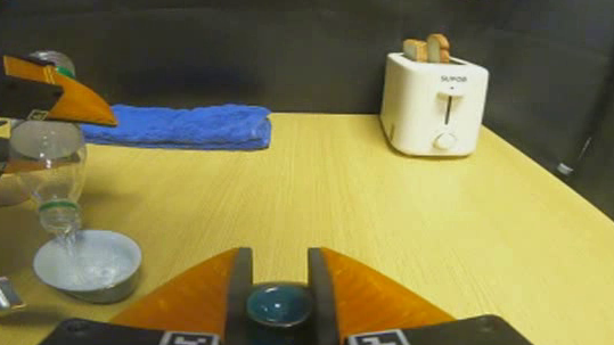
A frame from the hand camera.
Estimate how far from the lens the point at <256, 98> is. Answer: 674 mm.
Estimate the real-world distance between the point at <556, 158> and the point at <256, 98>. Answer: 711 mm.
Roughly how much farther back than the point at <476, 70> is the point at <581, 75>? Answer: 154 mm.
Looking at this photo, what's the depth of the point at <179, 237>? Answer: 340 mm.
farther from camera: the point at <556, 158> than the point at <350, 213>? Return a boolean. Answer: True
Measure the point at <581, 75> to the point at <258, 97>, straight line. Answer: 705 mm.
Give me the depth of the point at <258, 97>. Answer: 672 mm.
